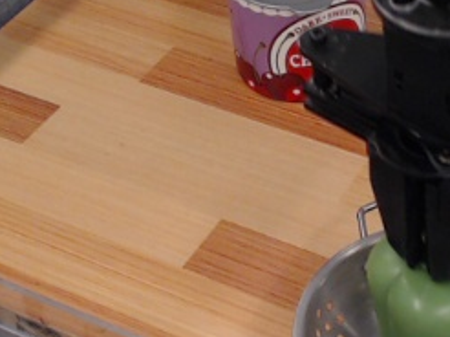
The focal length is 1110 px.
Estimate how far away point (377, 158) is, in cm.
32.2
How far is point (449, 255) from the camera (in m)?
0.335
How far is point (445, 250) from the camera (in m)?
0.334
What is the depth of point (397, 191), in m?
0.327
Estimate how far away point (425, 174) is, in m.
0.336
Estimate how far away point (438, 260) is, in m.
0.342
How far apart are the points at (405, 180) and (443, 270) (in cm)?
3.6
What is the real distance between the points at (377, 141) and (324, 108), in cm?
2.9
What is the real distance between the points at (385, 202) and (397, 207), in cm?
0.5
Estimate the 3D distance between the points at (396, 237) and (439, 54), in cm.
8.6
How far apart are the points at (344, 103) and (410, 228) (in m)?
0.044
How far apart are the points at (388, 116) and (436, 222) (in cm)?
3.4
